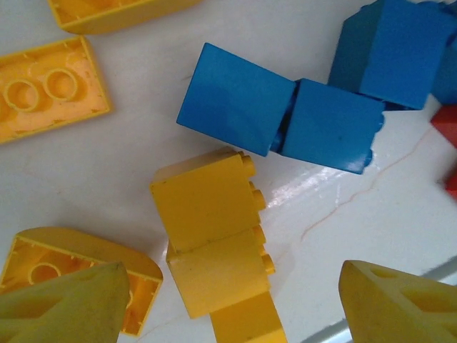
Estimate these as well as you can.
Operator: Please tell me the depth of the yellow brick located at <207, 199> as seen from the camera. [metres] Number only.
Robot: 0.114
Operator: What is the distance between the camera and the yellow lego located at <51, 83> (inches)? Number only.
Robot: 4.6
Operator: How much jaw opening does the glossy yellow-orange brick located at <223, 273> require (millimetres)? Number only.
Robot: 38
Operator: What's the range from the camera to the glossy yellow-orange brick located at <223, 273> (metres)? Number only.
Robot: 0.121
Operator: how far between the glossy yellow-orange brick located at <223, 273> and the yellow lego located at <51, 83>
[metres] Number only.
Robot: 0.108
